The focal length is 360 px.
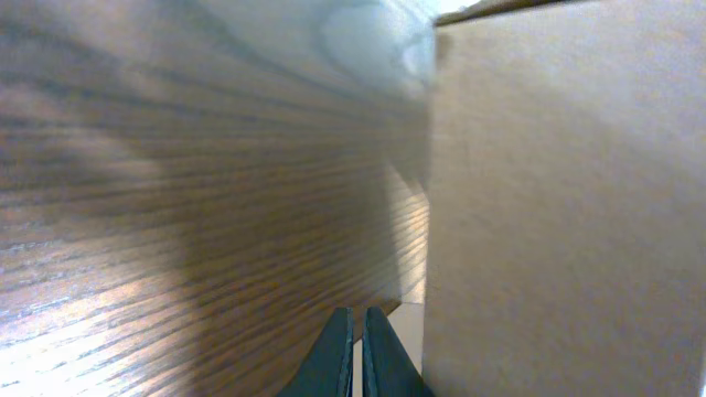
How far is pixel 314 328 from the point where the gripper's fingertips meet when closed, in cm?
12.2

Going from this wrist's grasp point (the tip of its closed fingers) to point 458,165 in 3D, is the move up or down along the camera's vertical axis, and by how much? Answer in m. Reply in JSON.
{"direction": "up", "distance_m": 0.040}

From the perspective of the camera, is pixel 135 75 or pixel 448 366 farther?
pixel 135 75

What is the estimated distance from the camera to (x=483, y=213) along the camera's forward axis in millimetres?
63

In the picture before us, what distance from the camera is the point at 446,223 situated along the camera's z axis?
0.220 ft

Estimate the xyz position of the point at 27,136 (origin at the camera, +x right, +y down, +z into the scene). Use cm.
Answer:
(-9.9, -1.9, 10.7)

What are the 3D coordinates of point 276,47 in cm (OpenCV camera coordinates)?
(-4.3, -8.2, 19.3)

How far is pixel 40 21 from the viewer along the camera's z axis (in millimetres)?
111

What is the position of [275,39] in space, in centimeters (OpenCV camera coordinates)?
(-4.3, -8.7, 19.3)

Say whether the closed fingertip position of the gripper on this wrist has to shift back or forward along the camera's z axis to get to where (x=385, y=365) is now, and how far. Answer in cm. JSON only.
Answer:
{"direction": "back", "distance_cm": 3.2}

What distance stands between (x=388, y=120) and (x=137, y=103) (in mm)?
197

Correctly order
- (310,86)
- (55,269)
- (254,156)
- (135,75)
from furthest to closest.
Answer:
1. (310,86)
2. (254,156)
3. (135,75)
4. (55,269)

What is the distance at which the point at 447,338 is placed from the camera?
69 millimetres

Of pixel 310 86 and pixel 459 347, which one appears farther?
pixel 310 86

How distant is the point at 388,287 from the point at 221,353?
0.151m

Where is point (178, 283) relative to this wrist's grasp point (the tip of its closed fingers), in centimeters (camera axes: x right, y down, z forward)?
(-7.0, 0.0, 4.7)

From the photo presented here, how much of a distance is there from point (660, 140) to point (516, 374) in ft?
0.144

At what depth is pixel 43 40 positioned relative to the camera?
11.1 centimetres

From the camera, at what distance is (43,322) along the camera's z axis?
0.353 ft

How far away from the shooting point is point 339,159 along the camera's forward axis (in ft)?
0.773

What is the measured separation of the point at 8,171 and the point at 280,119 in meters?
0.114

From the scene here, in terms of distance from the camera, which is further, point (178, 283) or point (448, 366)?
point (178, 283)

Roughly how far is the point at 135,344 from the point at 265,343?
6.3cm

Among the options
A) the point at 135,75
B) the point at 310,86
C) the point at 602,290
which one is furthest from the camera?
the point at 310,86

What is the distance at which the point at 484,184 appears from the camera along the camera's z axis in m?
0.062

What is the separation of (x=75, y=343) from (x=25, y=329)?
0.047 ft

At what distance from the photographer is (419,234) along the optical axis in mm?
333
